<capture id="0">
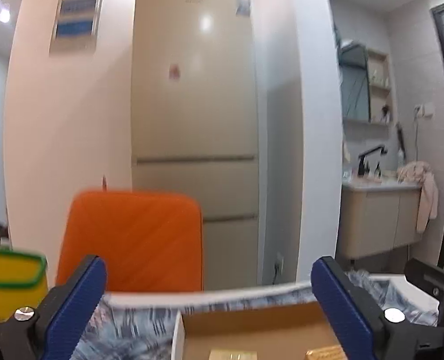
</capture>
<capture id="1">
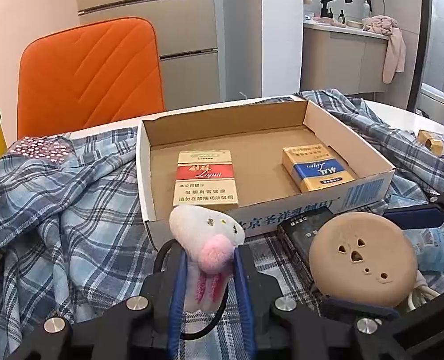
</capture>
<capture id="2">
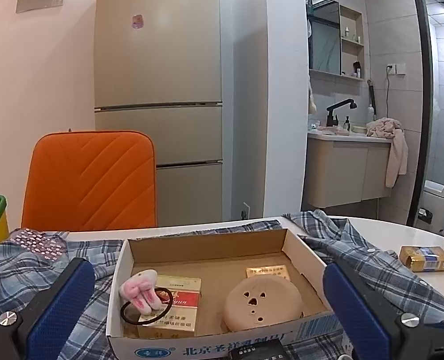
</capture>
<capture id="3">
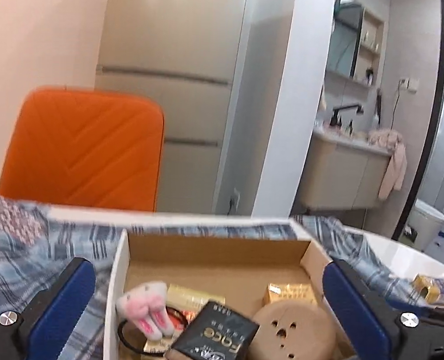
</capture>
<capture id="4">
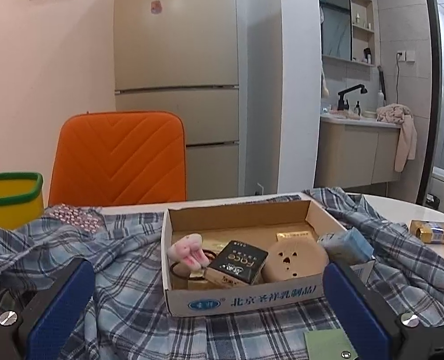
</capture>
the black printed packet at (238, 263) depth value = 27 centimetres.
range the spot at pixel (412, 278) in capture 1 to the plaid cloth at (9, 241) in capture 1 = 30 centimetres.
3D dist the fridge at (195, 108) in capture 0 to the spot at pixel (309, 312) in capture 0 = 88 centimetres.
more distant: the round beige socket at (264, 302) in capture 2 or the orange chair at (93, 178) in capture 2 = The orange chair.
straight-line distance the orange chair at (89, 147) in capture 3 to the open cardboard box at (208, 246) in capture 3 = 29 centimetres.
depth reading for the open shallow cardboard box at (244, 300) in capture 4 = 25 centimetres.
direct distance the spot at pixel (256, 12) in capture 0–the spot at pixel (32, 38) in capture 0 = 150 centimetres.
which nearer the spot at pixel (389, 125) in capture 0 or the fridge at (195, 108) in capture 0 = The fridge at (195, 108) in capture 0.
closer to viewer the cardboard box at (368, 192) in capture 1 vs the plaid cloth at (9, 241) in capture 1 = The plaid cloth.
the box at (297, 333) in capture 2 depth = 23 centimetres.
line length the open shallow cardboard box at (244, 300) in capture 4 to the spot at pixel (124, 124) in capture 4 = 47 centimetres.
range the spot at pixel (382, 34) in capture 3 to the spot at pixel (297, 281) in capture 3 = 223 centimetres.
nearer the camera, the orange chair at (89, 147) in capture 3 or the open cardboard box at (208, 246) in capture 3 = The open cardboard box.
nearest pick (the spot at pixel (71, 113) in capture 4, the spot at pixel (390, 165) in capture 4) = The spot at pixel (71, 113) in capture 4.
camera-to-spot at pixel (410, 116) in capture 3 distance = 163 centimetres.
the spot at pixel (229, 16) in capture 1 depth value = 135 centimetres.
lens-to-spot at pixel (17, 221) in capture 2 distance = 138 centimetres.
